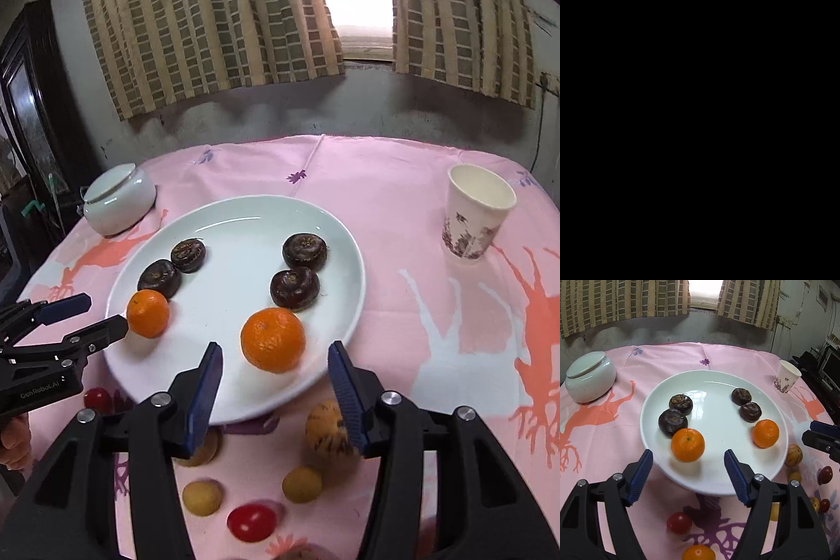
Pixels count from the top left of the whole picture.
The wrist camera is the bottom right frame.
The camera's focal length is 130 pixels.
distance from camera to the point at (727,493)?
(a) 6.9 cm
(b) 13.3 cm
b
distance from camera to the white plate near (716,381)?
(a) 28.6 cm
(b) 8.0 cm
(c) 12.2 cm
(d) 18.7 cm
a
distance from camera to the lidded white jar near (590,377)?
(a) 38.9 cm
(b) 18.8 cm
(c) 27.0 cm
b
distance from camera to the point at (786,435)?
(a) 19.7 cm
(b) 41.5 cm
a
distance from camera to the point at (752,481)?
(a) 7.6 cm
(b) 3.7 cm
a
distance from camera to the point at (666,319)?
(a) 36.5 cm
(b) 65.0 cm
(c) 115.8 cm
b
